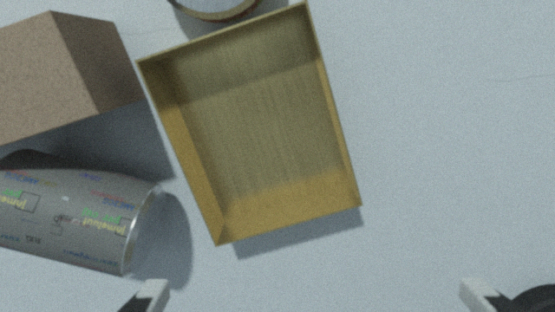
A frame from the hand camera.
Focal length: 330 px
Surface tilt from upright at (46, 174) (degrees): 24 deg
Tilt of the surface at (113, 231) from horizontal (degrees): 24 deg
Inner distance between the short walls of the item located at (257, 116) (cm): 14.5 cm
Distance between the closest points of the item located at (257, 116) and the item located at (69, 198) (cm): 2.7 cm
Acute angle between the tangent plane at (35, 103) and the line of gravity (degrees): 90 deg
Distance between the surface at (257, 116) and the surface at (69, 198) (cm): 14.5 cm
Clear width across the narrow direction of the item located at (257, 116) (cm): 11.5 cm
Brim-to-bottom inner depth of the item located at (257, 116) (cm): 4.0 cm
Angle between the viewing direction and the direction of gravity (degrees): 17 deg
